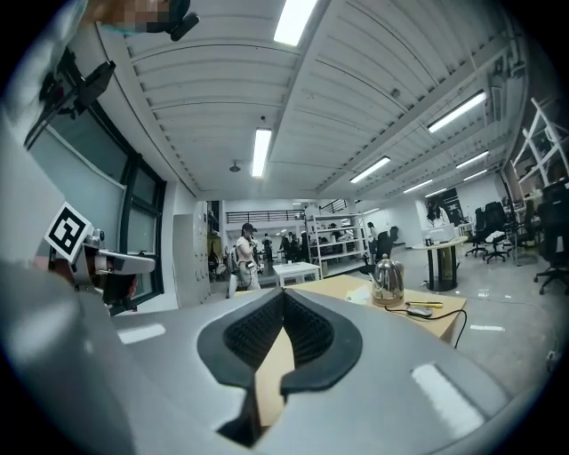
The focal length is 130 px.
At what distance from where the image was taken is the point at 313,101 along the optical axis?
1400 mm

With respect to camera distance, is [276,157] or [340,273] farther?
[340,273]

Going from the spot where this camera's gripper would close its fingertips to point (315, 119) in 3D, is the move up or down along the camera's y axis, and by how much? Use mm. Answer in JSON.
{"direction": "up", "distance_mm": 1608}

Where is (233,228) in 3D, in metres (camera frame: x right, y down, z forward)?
(-1.850, 0.228, 4.567)

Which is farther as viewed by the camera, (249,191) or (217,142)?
(249,191)

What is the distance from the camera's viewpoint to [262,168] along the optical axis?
226.3 cm

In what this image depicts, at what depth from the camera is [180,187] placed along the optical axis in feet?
7.86

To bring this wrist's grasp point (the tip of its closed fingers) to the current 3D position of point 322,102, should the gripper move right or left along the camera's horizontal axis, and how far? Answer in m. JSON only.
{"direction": "right", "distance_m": 0.501}

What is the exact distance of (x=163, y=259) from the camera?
1.86 m

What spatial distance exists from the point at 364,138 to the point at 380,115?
0.58m

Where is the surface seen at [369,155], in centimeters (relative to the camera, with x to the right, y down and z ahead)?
(172.4, -136.8, 232.8)

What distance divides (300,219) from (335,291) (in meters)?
4.54

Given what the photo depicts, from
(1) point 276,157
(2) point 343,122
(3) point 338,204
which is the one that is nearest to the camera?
(2) point 343,122

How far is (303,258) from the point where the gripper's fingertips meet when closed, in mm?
4484

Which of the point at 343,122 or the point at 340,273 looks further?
the point at 340,273

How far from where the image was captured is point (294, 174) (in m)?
3.32

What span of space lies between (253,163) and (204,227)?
182.3 cm

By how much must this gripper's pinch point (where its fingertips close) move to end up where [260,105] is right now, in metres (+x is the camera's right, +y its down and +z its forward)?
(-0.320, -1.561, 1.278)

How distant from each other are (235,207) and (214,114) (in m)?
3.62

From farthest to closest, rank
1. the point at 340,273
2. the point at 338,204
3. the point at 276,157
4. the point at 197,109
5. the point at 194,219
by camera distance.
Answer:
the point at 338,204 > the point at 340,273 > the point at 276,157 > the point at 194,219 > the point at 197,109

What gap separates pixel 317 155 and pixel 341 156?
0.57 metres

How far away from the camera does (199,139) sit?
5.736 ft

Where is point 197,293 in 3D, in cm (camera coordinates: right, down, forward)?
(-154.6, 126.0, 195.3)

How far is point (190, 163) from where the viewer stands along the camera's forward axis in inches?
88.74

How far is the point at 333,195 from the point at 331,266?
7.865 feet

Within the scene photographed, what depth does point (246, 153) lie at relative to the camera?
2.30 meters

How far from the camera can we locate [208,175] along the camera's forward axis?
2.78m
